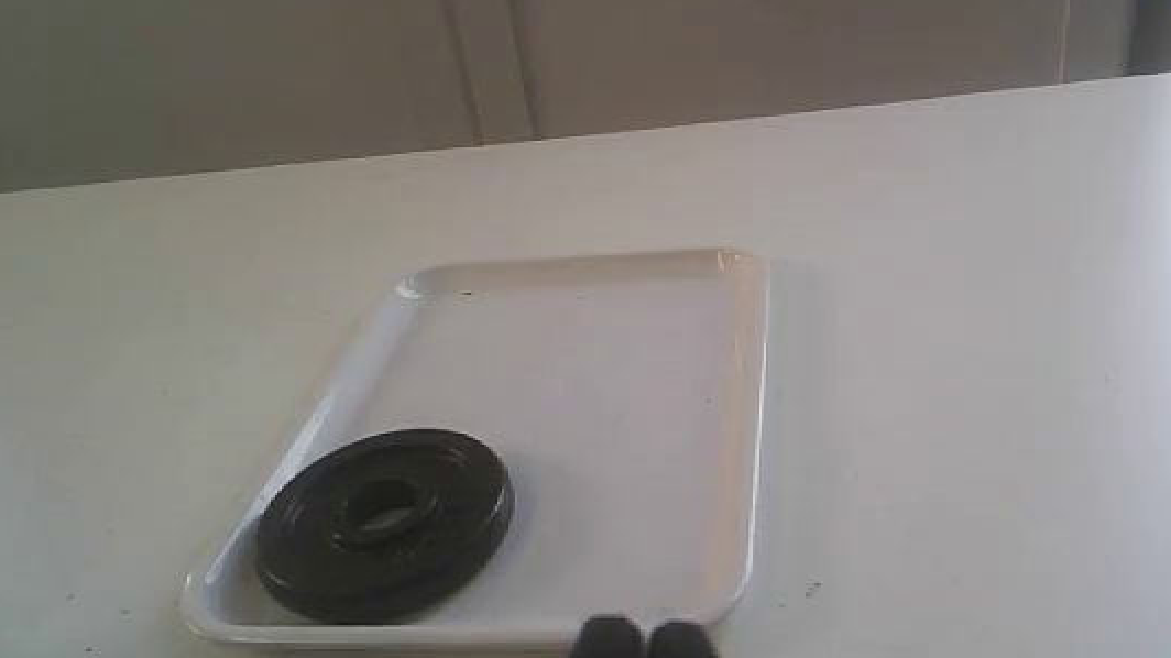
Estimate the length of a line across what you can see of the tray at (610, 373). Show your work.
Physical span ~ 19.9 cm
Opposite edges: (285, 447), (758, 447)
Span in the image = 758 - 285 = 473 px
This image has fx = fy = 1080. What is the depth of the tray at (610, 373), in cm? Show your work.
Depth = focal length * physical span / span in the image = 1080 * 19.9 / 473 = 45.4 cm
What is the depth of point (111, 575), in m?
0.413
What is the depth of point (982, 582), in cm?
34.3
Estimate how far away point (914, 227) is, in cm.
53.8
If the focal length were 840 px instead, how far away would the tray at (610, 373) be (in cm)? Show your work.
Depth = focal length * physical span / span in the image = 840 * 19.9 / 473 = 35.3 cm
